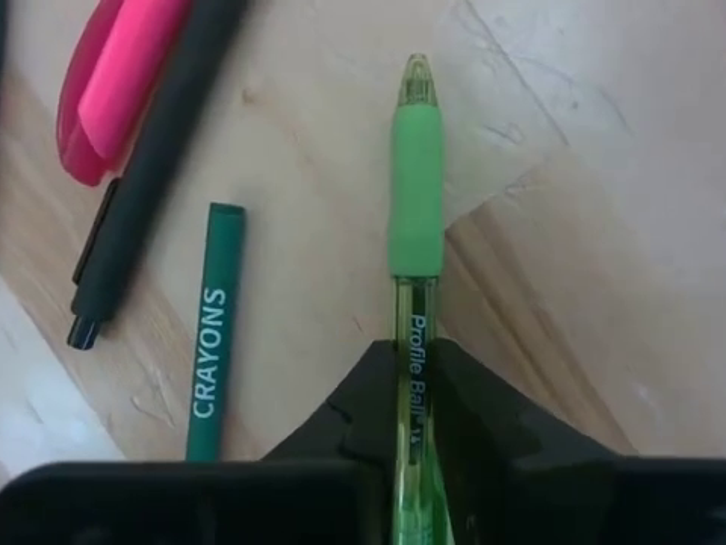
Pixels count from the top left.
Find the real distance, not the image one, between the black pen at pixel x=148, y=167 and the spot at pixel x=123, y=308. About 1.4 inches
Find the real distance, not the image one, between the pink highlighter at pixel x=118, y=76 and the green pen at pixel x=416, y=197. About 2.7 inches
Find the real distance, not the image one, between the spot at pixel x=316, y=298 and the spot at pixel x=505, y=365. About 1.7 inches
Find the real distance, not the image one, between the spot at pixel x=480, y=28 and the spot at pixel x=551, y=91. About 0.7 inches
